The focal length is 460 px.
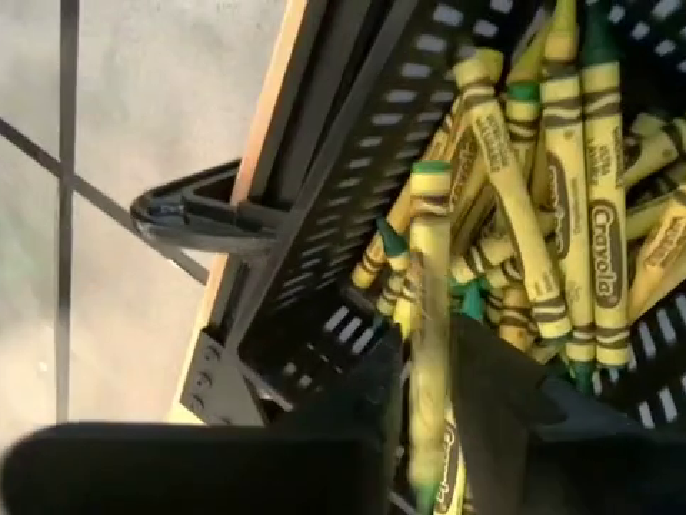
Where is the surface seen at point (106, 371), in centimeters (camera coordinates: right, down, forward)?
(-99.5, 48.1, 202.5)

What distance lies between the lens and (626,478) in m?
0.036

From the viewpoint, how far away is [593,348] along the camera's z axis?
116 mm

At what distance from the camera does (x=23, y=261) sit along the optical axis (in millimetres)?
1996

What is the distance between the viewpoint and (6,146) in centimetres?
173.1

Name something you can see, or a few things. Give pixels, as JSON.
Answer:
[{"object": "yellow crayon", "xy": [429, 286]}]

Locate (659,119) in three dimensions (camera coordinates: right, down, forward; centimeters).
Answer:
(8.0, -3.5, 11.0)

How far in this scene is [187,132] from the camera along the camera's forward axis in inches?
50.66

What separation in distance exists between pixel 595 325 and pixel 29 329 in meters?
2.598

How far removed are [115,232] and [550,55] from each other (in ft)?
5.595

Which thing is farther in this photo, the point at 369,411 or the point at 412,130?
the point at 412,130

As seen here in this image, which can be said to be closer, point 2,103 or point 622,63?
point 622,63

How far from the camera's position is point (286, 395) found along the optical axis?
16.0cm

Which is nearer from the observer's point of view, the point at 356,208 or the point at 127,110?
the point at 356,208

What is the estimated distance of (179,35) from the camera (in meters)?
1.183

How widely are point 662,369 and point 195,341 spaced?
199mm

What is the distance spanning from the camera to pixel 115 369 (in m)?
1.986

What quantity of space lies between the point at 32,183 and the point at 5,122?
0.709 ft
